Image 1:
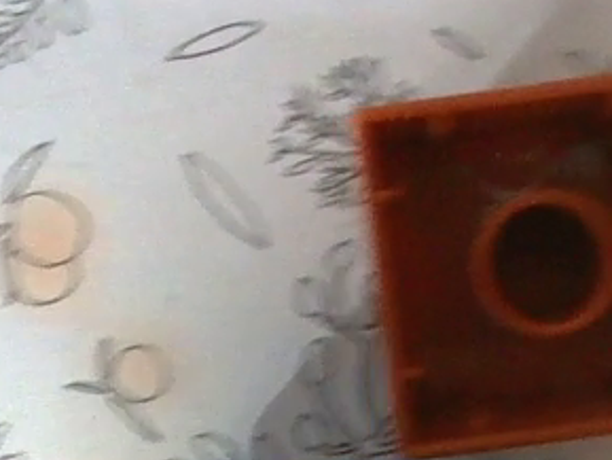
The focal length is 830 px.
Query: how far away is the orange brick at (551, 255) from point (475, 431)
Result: It comes to 0.8 inches.
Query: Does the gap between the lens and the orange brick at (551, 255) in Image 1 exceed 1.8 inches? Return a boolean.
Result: true
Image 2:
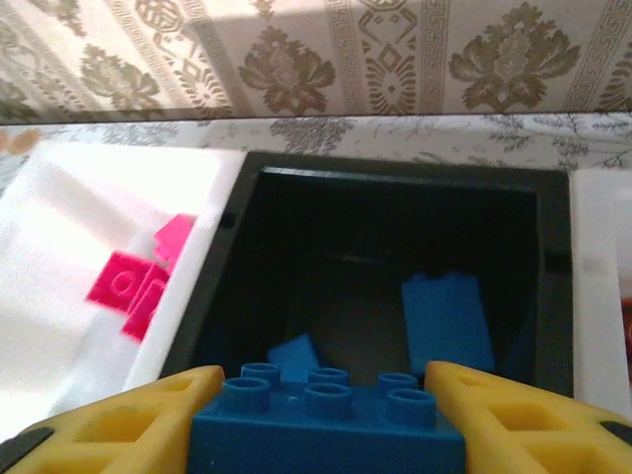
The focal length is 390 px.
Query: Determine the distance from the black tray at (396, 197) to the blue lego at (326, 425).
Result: Somewhere around 4.0 inches.
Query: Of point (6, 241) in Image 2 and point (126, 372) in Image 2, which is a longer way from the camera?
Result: Point (126, 372) in Image 2 sits farther back.
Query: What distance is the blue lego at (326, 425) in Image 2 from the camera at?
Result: Approximately 2.4 inches.
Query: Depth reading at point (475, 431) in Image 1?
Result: It's about 2.9 inches away.
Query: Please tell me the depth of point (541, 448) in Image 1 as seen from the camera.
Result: Depth: 3.7 inches.
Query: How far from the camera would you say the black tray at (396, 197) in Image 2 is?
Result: That's 5.9 inches.
